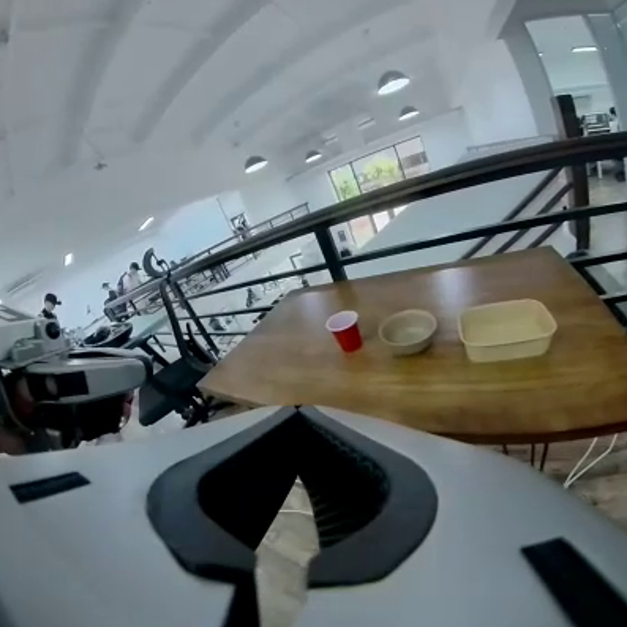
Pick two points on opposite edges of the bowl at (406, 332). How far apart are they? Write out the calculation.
Actual size ≈ 11.1 cm
Edge pixels: (379, 332), (435, 332)
Size in pixels = 435 - 379 = 56 px
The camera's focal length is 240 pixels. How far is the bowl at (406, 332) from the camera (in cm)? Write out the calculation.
Distance from the camera = focal length × actual size / size in pixels = 240 × 11.1 / 56 = 47.6 cm
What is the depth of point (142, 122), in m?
3.322
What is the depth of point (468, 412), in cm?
27.2
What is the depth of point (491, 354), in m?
0.315
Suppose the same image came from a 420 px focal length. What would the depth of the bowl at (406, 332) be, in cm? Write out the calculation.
Distance from the camera = focal length × actual size / size in pixels = 420 × 11.1 / 56 = 83.2 cm
